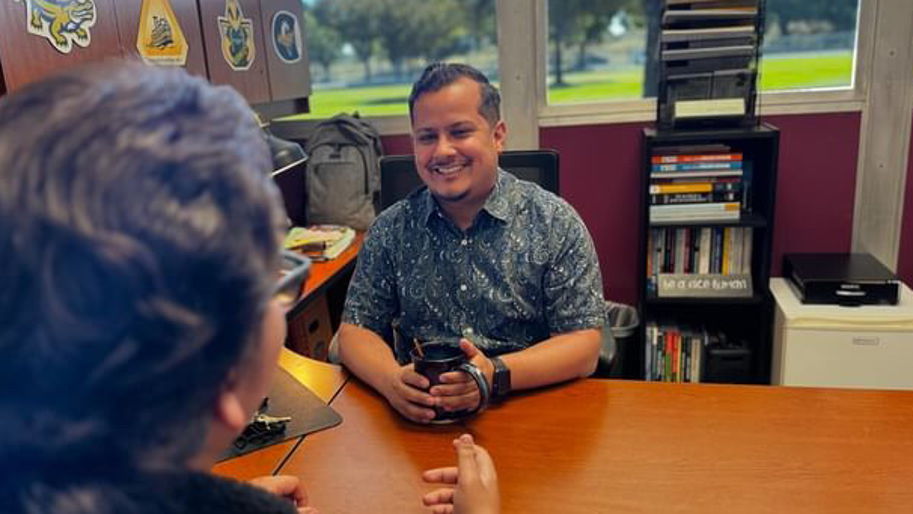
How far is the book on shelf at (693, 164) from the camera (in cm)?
261.7
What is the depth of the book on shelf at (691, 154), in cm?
262.1
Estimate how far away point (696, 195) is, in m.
2.645
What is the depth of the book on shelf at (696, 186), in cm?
263.1
